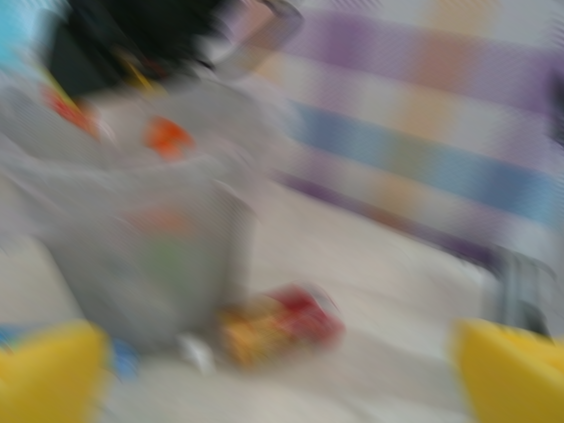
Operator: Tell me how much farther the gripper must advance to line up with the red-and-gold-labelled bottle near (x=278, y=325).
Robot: 0.240 m
